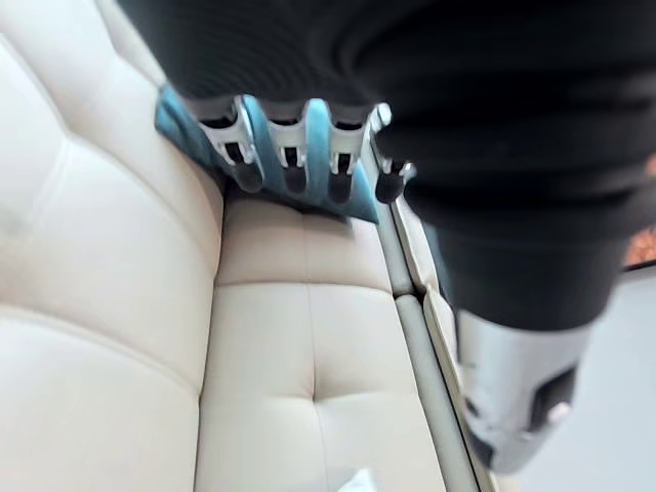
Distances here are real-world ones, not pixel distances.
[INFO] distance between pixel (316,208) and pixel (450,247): 68.4 cm.
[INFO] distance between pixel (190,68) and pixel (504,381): 10.3 cm.
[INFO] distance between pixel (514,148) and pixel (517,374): 4.9 cm.
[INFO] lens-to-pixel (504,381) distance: 7.1 cm.
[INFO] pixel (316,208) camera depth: 73.4 cm.
